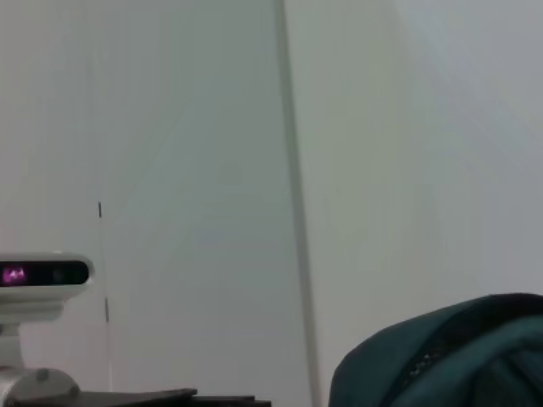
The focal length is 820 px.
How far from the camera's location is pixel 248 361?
146.6 centimetres

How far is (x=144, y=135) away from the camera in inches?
57.71

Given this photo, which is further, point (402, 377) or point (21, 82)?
point (21, 82)

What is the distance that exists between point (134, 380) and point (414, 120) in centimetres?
68.1

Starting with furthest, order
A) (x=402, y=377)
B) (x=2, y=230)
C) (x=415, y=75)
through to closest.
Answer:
(x=2, y=230), (x=415, y=75), (x=402, y=377)

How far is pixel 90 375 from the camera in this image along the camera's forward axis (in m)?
1.421

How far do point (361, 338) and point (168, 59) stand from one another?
0.605 m

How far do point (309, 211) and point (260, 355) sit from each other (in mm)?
268

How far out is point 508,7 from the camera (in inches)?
34.81

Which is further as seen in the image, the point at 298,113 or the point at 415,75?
the point at 298,113

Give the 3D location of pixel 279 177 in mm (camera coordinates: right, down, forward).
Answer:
(15, -47, 1498)

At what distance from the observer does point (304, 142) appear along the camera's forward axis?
57.43 inches

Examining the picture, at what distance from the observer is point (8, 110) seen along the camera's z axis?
1.428 m

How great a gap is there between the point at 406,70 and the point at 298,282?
0.522 m

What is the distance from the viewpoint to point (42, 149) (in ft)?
4.701

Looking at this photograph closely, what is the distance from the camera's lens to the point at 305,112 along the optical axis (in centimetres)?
144.3

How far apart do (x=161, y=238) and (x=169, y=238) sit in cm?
1.4

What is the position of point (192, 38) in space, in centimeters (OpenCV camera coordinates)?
(-14.4, -30.2, 150.0)

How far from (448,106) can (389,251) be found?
0.262 meters

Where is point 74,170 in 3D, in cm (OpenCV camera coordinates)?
(-34.2, -5.7, 143.9)

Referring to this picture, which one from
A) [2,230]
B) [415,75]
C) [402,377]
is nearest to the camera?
[402,377]

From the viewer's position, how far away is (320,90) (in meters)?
1.378
